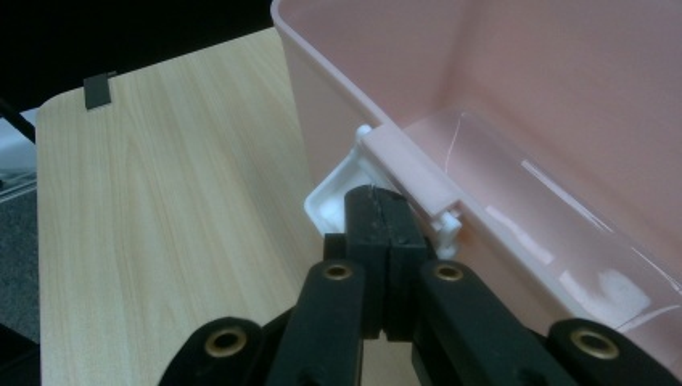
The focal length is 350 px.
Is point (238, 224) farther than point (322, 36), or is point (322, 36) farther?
point (238, 224)

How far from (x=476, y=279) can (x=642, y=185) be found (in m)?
0.198

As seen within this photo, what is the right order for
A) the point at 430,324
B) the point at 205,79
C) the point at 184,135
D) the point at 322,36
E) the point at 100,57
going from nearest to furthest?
the point at 430,324
the point at 322,36
the point at 184,135
the point at 205,79
the point at 100,57

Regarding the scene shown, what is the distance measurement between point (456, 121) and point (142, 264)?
0.242 meters

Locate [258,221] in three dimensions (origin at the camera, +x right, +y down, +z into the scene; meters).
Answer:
(-0.054, 0.019, 0.230)

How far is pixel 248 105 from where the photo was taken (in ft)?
0.957

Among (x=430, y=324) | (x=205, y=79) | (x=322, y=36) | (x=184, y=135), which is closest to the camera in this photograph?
(x=430, y=324)

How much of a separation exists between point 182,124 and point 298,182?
0.115m

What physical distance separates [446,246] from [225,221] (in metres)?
0.183

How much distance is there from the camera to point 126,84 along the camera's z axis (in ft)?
1.030

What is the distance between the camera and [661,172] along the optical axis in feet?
0.613

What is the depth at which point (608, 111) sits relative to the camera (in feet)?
0.647

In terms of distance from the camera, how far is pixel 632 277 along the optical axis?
0.200m

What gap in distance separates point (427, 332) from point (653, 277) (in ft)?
0.689

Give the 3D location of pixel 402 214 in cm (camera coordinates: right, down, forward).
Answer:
(1.4, 0.5, 7.9)

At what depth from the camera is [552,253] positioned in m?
0.209

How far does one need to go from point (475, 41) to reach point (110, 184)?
0.276 m

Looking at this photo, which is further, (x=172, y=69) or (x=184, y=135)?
(x=172, y=69)

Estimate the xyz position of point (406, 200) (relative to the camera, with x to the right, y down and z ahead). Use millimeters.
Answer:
(15, 2, 82)

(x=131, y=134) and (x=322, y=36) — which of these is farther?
(x=131, y=134)

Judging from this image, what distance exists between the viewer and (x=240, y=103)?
293 millimetres

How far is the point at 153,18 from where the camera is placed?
0.437 m

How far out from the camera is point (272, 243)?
221 millimetres
